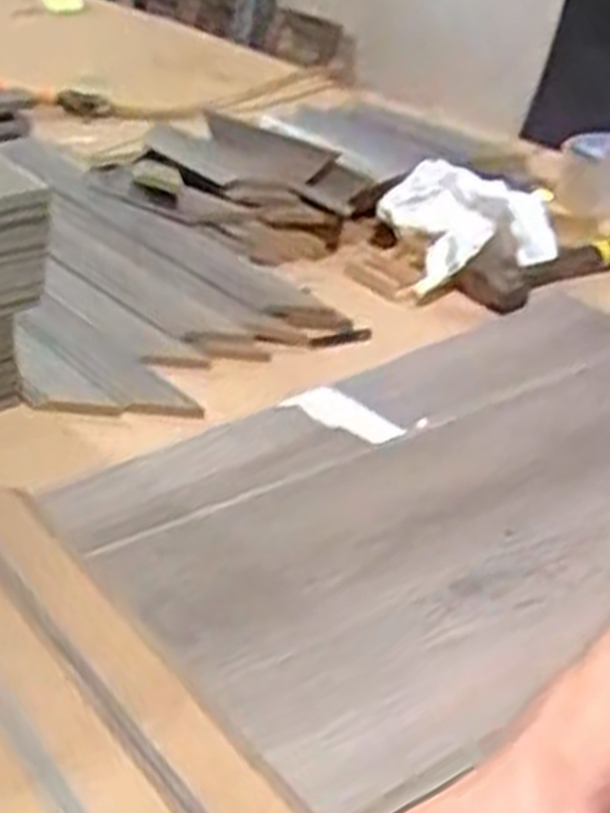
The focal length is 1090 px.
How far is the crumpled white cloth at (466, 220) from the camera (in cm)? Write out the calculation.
Edges: (397, 234), (541, 193)
Actual size ≈ 13.4 cm
Apparent size = √((541 − 397)² + (234 − 193)²) = 150 px
Depth = focal length × actual size / apparent size = 1090 × 13.4 / 150 = 97.4 cm
